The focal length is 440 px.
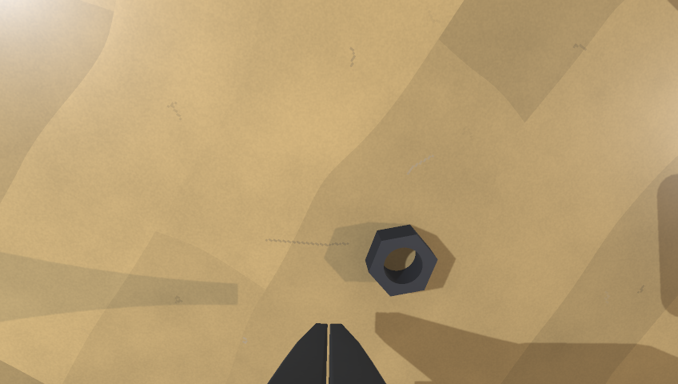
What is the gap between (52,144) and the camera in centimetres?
13.5

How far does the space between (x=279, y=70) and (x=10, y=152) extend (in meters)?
0.085

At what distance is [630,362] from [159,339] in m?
0.171

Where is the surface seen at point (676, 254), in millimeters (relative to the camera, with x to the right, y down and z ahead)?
(118, 22, 155)

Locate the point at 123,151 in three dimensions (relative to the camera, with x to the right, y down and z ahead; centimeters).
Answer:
(-6.6, -1.2, 13.6)

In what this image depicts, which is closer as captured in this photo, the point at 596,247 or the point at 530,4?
the point at 530,4

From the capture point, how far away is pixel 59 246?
14.3 cm

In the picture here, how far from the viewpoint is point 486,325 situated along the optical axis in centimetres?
15.8

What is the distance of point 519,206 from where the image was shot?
148mm

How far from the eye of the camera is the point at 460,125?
0.140 m

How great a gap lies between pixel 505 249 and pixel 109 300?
134 mm

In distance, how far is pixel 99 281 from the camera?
14.6 centimetres

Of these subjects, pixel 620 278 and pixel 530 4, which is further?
pixel 620 278

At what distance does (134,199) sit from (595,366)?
17.3 centimetres

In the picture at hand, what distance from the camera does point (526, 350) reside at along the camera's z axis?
16.2 centimetres

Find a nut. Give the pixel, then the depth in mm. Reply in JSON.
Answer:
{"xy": [405, 276], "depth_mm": 146}

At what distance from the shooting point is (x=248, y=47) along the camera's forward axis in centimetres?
13.1
